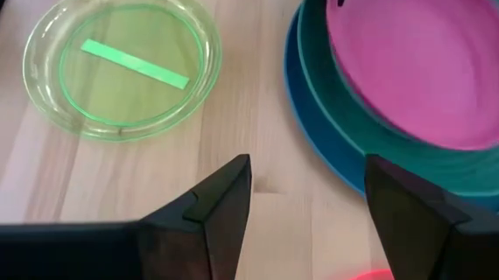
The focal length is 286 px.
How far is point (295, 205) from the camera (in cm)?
22.8
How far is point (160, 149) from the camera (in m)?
0.230
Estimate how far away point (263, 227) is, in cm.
22.0
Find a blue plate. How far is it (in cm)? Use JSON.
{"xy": [315, 147], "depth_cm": 22.8}
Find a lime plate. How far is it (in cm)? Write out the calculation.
Location: (122, 60)
Edges: (23, 60), (220, 60)
Apparent size = 220 − 23 = 197 px
True size ≈ 16.7 cm
Distance from the camera = focal length × true size ÷ apparent size = 286 × 16.7 ÷ 197 = 24.2 cm
